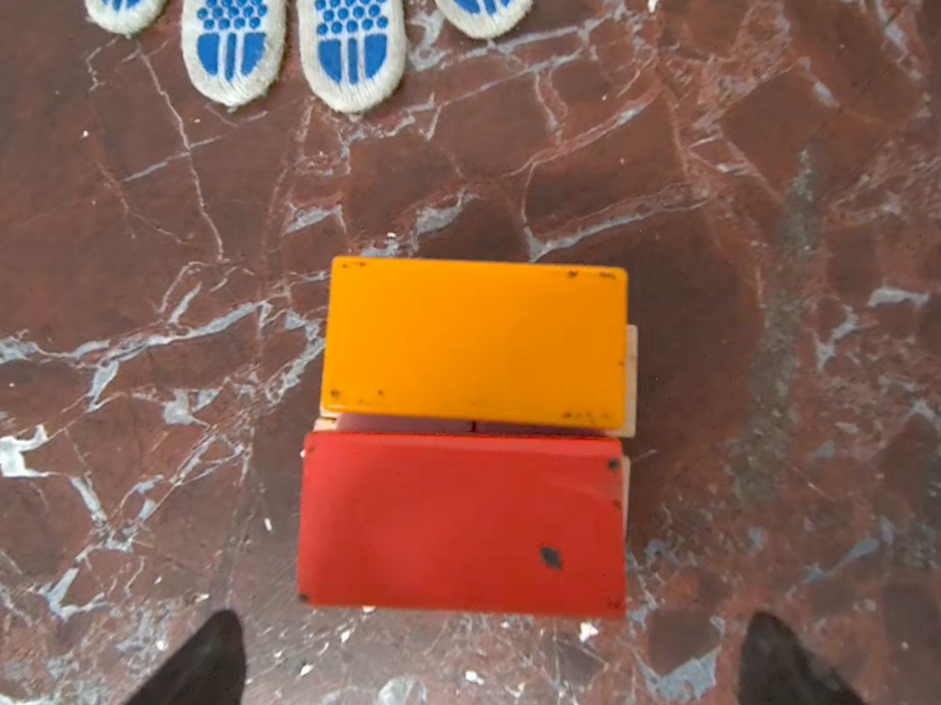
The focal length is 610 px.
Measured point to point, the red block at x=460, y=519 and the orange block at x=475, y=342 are 3.0 cm apart.
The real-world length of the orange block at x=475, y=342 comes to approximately 5.8 cm.
